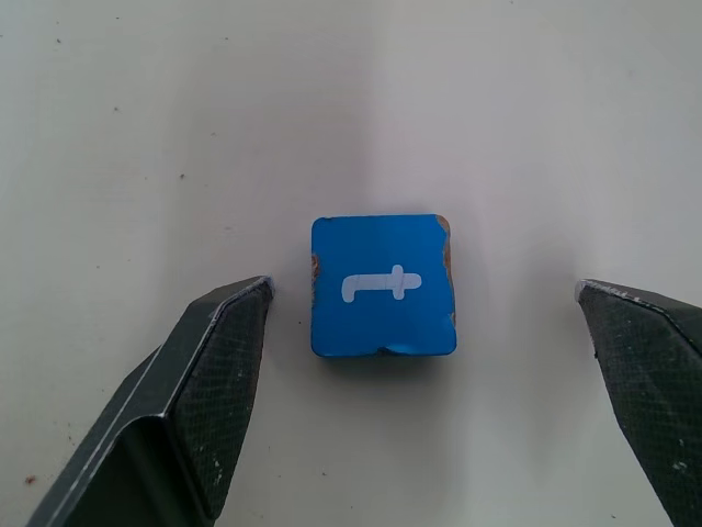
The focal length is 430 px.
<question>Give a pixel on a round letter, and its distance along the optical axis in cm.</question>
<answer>I can't find the round letter in this picture.</answer>
<question>What's the range from the camera to pixel [143, 370]? Give it in cm. Answer in a sentence.</question>
<answer>Along the camera's viewing axis, pixel [143, 370] is 6.4 cm out.</answer>
<question>What is the depth value of the blue letter block? Give it in cm. Answer in a sentence.</question>
<answer>In this image, the depth of the blue letter block is roughly 9.2 cm.</answer>
<question>Is the gap between the camera and pixel [230, 118] smaller than 7 cm? Reply YES or NO.</question>
<answer>NO.</answer>
